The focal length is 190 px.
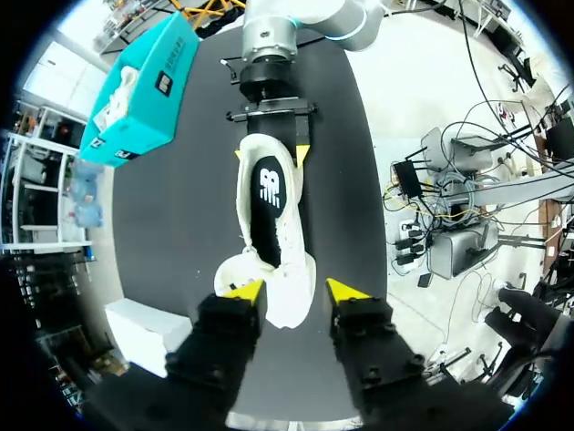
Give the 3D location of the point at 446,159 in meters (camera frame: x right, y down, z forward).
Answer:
(0.739, -0.256, 0.631)

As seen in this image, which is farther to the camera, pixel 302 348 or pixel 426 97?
pixel 426 97

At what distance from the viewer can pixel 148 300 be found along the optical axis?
374mm

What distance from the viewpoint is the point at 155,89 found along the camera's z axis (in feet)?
0.886

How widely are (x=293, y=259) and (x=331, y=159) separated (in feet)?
0.598

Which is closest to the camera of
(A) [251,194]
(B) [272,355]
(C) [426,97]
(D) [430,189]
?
(A) [251,194]

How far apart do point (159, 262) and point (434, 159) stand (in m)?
1.168

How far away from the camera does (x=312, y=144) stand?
31.8 cm

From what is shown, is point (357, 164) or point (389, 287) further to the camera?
point (389, 287)

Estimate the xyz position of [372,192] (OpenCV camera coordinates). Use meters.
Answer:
(0.144, -0.038, 0.300)

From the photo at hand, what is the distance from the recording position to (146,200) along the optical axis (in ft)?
1.232

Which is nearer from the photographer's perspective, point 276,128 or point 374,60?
point 276,128

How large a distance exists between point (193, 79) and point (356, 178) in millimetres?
474

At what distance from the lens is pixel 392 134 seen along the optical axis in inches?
39.77

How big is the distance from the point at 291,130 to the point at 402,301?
3.907 feet

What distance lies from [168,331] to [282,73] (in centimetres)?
48.2

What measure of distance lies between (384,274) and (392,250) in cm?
70.2

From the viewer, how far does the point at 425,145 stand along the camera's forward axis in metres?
0.792

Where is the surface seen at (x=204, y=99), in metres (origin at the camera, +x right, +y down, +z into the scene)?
(-0.194, -0.267, 0.357)

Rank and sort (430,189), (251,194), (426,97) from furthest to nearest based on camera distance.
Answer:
1. (426,97)
2. (430,189)
3. (251,194)

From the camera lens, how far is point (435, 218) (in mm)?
794

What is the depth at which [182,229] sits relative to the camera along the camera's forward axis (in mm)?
354

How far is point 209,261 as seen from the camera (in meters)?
0.343
